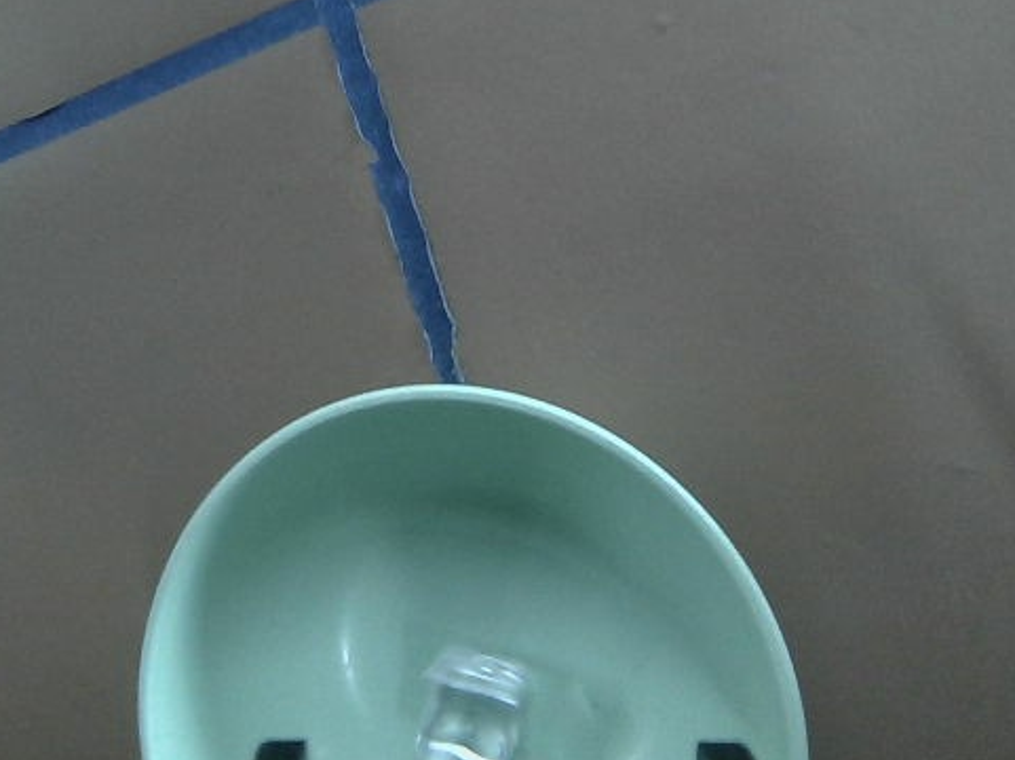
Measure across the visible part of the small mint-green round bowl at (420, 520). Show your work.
Real size ≈ 12.2 cm
Opposite edges: (163, 577), (752, 577)
Size in the image = 752 − 163 = 589 px
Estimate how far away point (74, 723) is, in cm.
27.7
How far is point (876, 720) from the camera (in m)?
0.224
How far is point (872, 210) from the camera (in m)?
0.232
